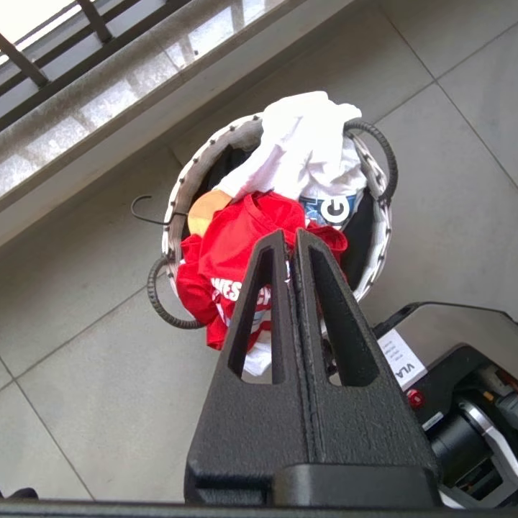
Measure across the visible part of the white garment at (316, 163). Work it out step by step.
Real size ≈ 18.3 cm
Edge pixels: (262, 137), (364, 187)
Size in pixels = √((364 − 262)² + (187 − 137)²) = 114 px
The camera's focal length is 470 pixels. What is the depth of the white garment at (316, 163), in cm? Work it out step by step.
Distance = focal length × real size / size in pixels = 470 × 18.3 / 114 = 75.4 cm
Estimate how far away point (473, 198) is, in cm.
111.1
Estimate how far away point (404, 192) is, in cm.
111.1
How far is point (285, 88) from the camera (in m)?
1.118
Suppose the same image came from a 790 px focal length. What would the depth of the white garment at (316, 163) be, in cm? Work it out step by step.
Distance = focal length × real size / size in pixels = 790 × 18.3 / 114 = 126.8 cm
